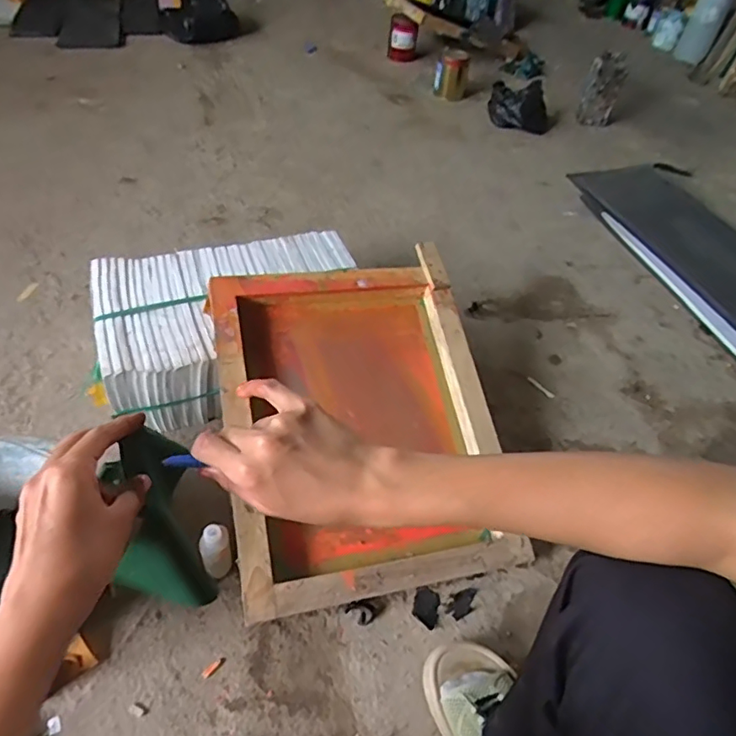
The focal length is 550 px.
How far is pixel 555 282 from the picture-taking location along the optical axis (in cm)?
118.5

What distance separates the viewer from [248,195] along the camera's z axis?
1323mm

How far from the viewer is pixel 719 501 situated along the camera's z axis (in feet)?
0.943

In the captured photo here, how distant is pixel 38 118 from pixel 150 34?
714 millimetres

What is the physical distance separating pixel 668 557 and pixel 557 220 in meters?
1.237

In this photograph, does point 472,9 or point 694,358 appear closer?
point 694,358

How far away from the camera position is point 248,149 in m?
1.456

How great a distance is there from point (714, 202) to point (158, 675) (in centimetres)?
169.9

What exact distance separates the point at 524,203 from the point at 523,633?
1.052 metres

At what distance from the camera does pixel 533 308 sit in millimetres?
1113

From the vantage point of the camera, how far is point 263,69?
187.2cm

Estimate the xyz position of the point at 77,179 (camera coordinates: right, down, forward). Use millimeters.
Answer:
(-676, -438, 1268)

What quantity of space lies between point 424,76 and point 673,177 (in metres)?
0.965

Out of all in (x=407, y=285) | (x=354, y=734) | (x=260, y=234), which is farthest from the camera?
(x=260, y=234)

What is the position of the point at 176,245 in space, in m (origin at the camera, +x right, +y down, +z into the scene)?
(-0.414, -0.265, 1.180)

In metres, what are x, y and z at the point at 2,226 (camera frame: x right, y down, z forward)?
(-0.771, -0.300, 1.152)

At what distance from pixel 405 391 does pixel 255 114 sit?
1186 millimetres

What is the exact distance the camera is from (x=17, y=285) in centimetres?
102.6

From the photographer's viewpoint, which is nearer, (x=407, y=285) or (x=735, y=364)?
(x=407, y=285)

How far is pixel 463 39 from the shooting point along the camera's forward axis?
1.997 m

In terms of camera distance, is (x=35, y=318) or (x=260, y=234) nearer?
(x=35, y=318)

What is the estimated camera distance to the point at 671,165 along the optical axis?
1.545m

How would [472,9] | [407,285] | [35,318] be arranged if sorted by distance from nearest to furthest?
[407,285]
[35,318]
[472,9]
